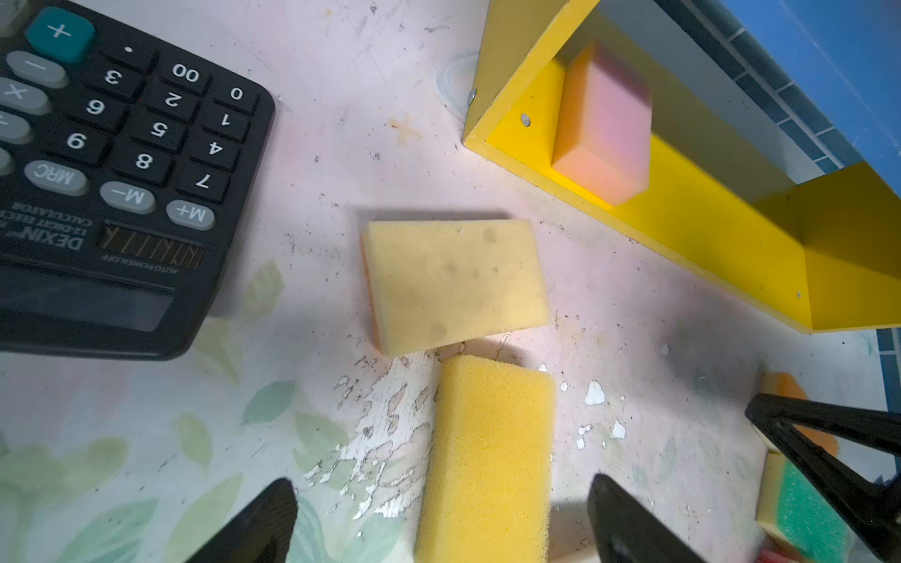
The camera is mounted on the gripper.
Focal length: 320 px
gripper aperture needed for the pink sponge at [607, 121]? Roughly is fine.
75mm

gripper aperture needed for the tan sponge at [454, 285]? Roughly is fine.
71mm

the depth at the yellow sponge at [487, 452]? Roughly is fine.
175mm

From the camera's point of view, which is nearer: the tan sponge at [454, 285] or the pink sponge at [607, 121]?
The tan sponge

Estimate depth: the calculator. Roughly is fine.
130mm

